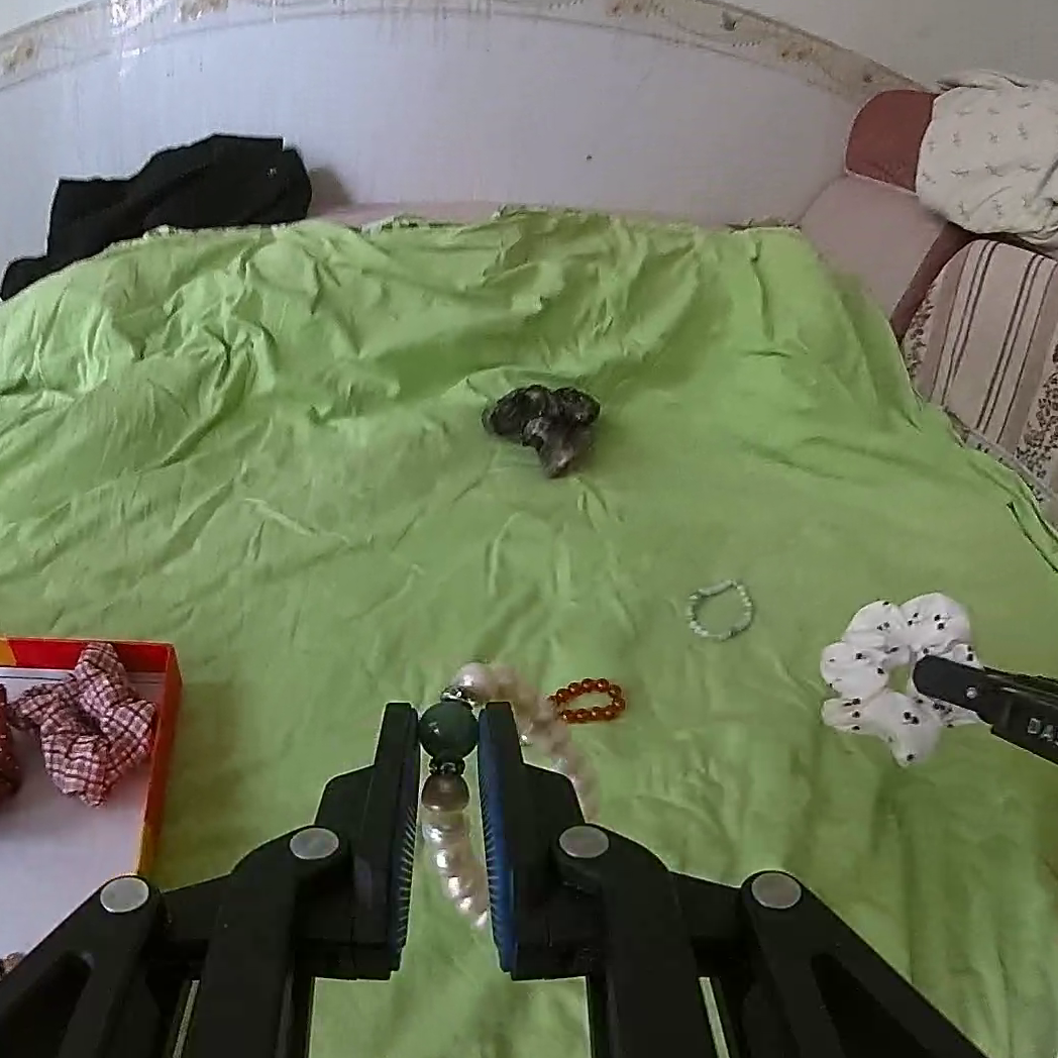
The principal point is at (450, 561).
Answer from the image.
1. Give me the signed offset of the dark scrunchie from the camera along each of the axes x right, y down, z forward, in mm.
[82, -123, 511]
